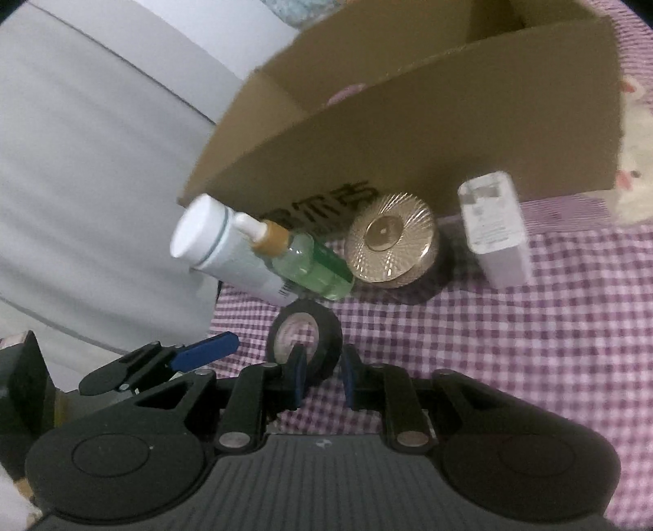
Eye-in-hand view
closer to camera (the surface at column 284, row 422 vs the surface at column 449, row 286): surface at column 449, row 286
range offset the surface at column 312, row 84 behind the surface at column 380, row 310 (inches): 4.4
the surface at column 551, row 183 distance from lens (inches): 5.4
